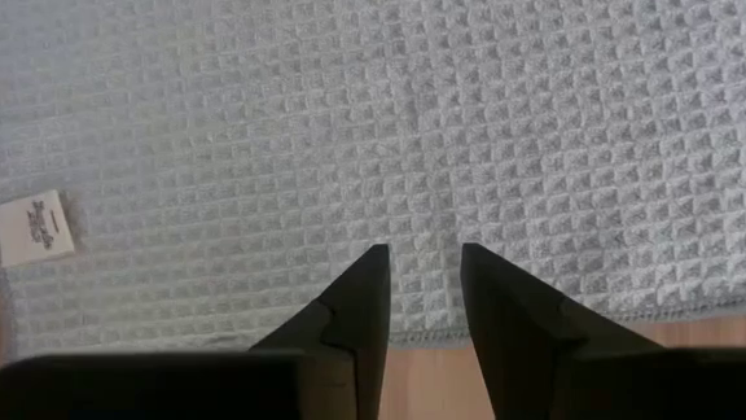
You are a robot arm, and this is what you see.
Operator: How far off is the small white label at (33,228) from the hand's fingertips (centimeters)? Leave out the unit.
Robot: 15.8
